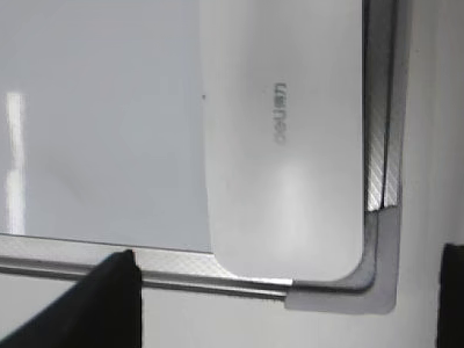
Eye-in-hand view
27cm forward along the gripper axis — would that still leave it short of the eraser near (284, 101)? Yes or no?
No
